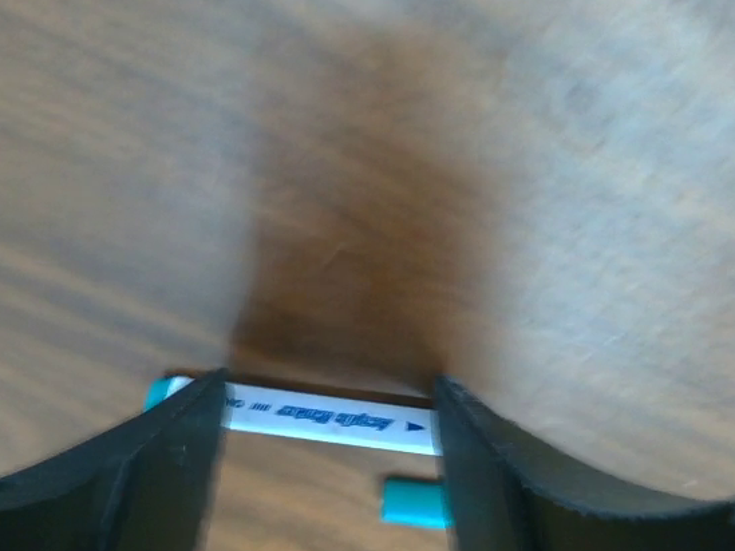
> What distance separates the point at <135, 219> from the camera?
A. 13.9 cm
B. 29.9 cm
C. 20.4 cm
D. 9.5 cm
A.
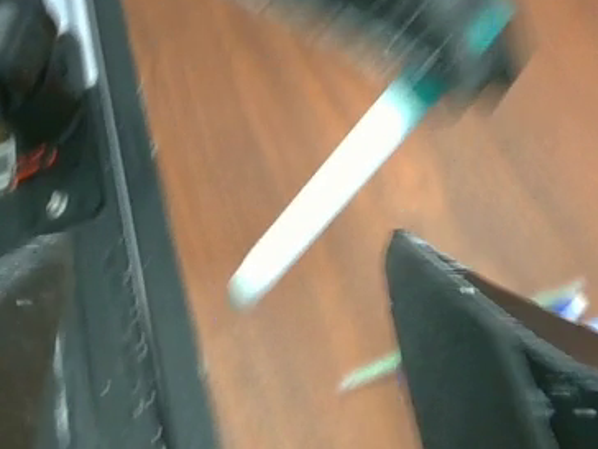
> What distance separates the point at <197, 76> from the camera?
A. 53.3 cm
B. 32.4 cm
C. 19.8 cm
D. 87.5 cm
A.
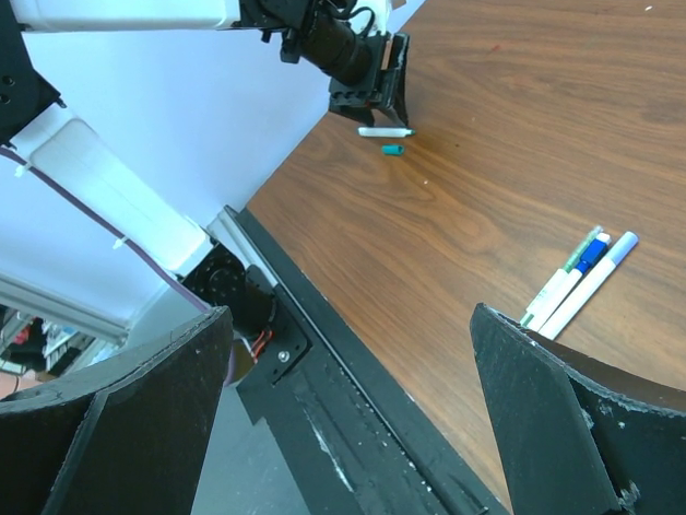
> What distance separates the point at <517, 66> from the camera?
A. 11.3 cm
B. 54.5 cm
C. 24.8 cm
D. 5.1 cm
B.
